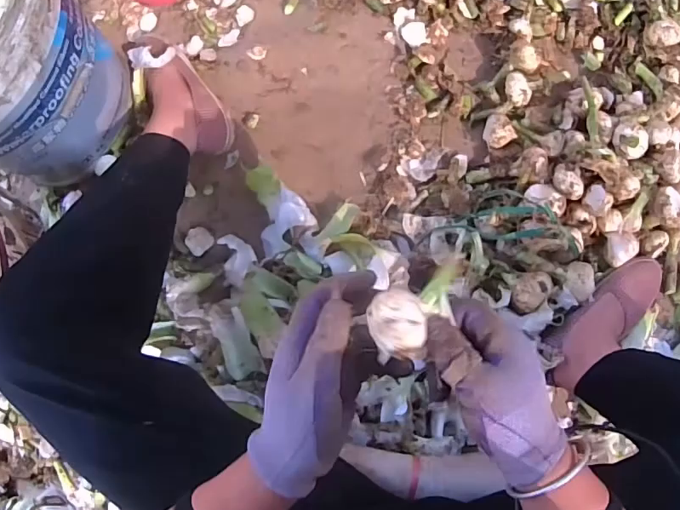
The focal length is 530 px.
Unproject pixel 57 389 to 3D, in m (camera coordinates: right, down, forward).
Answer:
(-0.266, 0.133, 0.437)

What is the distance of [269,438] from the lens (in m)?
0.335

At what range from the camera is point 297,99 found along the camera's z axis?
0.795 meters

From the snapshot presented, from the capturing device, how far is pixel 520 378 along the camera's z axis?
0.318 m

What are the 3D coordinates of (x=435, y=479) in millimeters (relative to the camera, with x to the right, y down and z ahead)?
(104, 252, 544)

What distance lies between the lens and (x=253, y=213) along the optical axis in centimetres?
76.1

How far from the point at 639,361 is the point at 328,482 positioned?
0.397m

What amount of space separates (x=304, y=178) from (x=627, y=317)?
0.512m

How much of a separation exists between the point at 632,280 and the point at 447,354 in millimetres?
498

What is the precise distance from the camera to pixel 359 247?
0.706 metres

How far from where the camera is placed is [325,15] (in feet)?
2.621

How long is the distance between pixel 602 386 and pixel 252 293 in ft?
1.539

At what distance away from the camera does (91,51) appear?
645mm

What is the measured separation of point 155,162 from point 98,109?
0.163 metres

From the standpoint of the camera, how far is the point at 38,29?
49.1 cm

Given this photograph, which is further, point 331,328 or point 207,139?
point 207,139

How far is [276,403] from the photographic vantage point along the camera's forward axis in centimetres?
33.7

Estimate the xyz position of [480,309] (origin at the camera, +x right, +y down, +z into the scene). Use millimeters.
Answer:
(92, 37, 339)

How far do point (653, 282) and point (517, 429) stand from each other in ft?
1.712
